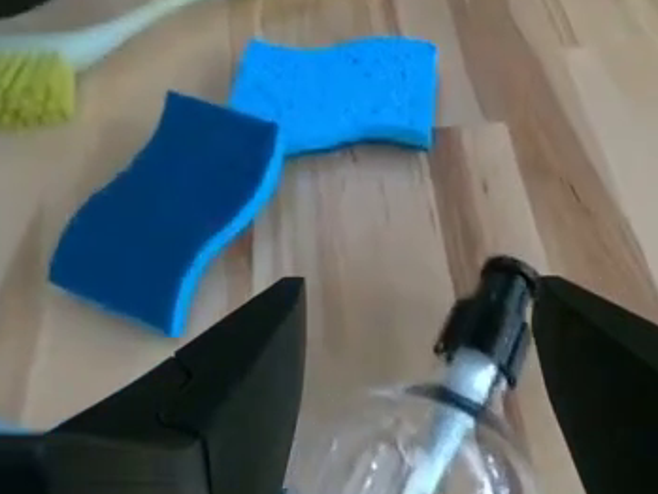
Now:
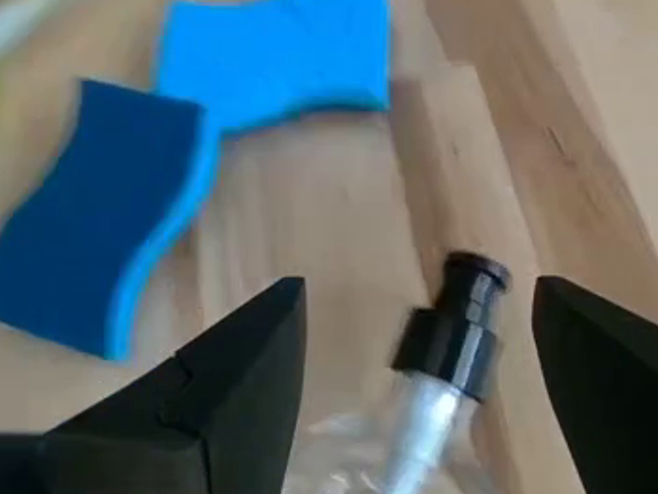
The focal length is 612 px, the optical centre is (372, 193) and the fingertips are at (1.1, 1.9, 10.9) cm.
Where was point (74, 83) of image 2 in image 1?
[160, 94]
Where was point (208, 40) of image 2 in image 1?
[279, 74]
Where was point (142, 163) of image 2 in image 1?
[217, 166]
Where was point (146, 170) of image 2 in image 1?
[220, 173]
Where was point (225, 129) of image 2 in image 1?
[286, 149]
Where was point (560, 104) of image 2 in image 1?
[579, 163]
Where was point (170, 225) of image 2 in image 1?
[239, 222]
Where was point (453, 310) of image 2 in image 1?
[494, 299]
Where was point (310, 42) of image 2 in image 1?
[368, 86]
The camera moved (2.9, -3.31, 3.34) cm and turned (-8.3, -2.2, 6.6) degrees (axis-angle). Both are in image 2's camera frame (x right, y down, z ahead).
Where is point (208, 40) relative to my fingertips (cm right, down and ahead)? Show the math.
Same point in image 1: (279, 74)
Lens distortion: small
Without the rotation = (279, 74) rotated by (8.3, 2.2, -6.6) degrees = (281, -9)
Disparity in x = 281 - 208 = 73 px
Pixels from centre = 281 - 372 = -91 px
Depth = (focal length * move right - pixels from centre * move ahead) / disparity = (612 * 2.9 - (-91) * 3.34) / 73 = (1774.8 - (-303.94)) / 73 = 2078.74 / 73 = 28.5 cm
Right of the camera = (x - centre x) * depth / focal length = (208 - 372) * 28.5 / 612 = -7.6 cm
Down from the camera = (y - centre y) * depth / focal length = (40 - 193) * 28.5 / 612 = -7.1 cm
Offset = (right, down, depth) - fingertips = (-7.6, -7.1, 28.5) - (1.1, 1.9, 10.9) = (-8.7, -9.0, 17.6) cm
Between the fingers? no
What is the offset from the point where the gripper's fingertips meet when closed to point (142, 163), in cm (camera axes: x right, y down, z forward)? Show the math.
Same point in image 1: (217, 166)
Lens distortion: small
Without the rotation = (217, 166) rotated by (8.3, 2.2, -6.6) degrees = (232, 94)
Disparity in x = 232 - 142 = 90 px
Pixels from centre = 232 - 372 = -140 px
Depth = (focal length * move right - pixels from centre * move ahead) / disparity = (612 * 2.9 - (-140) * 3.34) / 90 = (1774.8 - (-467.6)) / 90 = 2242.4 / 90 = 24.9 cm
Right of the camera = (x - centre x) * depth / focal length = (142 - 372) * 24.9 / 612 = -9.4 cm
Down from the camera = (y - centre y) * depth / focal length = (163 - 193) * 24.9 / 612 = -1.2 cm
Offset = (right, down, depth) - fingertips = (-9.4, -1.2, 24.9) - (1.1, 1.9, 10.9) = (-10.5, -3.1, 14.0) cm
Between the fingers? no
